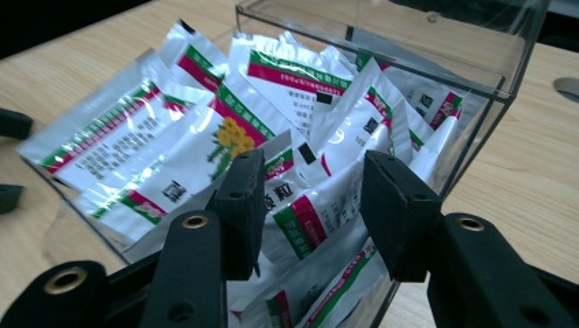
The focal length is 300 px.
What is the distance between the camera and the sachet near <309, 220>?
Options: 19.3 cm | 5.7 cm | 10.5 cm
10.5 cm

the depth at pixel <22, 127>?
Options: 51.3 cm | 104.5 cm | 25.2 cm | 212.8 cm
25.2 cm

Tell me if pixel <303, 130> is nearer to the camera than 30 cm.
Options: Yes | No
Yes

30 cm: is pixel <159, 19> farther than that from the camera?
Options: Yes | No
Yes

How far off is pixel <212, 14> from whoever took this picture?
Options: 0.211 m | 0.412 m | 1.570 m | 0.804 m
0.412 m

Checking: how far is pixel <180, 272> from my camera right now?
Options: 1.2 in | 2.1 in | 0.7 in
2.1 in

